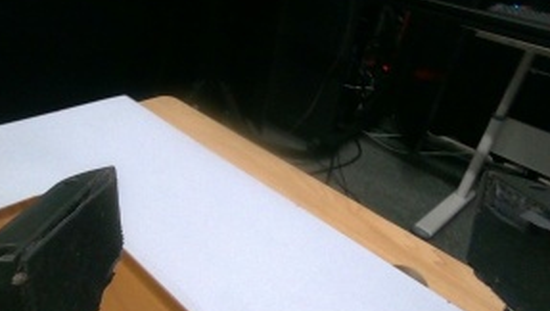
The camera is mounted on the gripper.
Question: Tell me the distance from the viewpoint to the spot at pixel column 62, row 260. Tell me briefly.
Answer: Estimated at 0.2 ft.

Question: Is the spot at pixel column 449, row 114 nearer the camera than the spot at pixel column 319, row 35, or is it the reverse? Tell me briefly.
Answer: The spot at pixel column 319, row 35 is closest.

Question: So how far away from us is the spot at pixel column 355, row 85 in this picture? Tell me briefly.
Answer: Maybe 6.8 ft.

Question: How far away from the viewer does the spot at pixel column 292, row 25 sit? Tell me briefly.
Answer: Somewhere near 5.4 ft.

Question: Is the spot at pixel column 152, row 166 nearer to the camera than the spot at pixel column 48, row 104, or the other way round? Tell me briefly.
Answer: It's the spot at pixel column 152, row 166.

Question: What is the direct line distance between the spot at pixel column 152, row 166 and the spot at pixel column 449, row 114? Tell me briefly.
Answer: About 6.5 ft.

